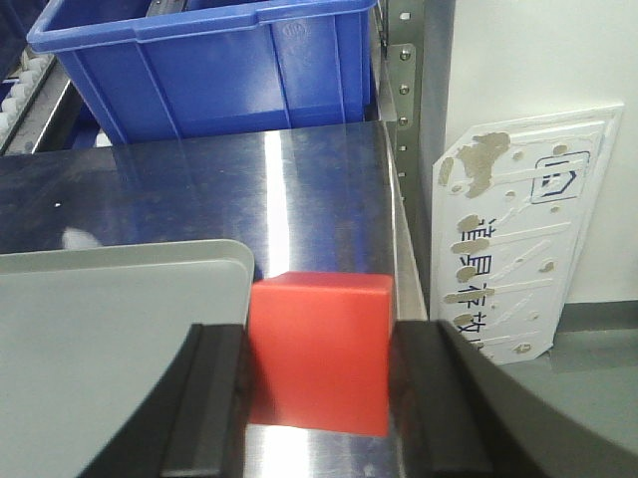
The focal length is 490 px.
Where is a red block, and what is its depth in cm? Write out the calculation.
Position in the image: (320, 326)
Edge pixels: (316, 428), (321, 273)
Apparent size = sqrt((321 - 316)**2 + (428 - 273)**2) = 155 px
Real size ~ 3.5 cm
Distance = focal length * real size / apparent size = 490 * 3.5 / 155 = 11.1 cm
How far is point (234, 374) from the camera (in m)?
0.093
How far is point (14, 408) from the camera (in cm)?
34.2
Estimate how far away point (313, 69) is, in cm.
55.5
